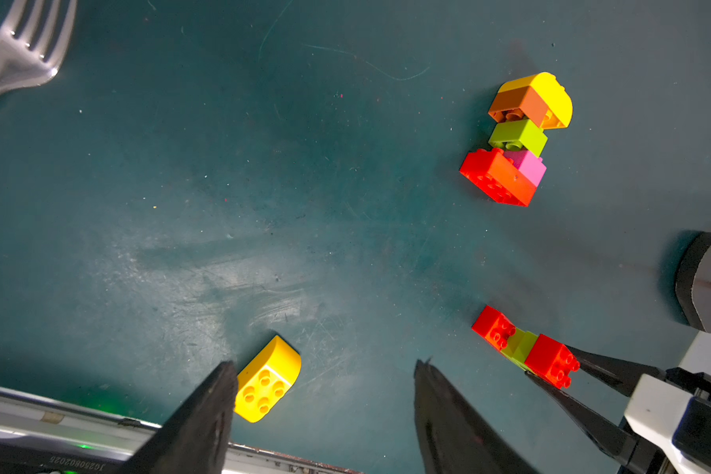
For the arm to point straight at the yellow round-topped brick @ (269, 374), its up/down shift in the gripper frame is 9.7cm down.
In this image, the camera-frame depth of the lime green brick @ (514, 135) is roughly 22.4cm.
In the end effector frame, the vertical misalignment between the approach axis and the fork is 9.9cm up.
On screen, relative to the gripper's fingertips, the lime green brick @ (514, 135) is higher.
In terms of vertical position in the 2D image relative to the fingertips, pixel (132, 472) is further down.
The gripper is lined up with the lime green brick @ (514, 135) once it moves 15.8cm to the right and 5.3cm up.
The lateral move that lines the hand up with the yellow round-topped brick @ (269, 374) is 4.5cm to the left.
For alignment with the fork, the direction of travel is left.
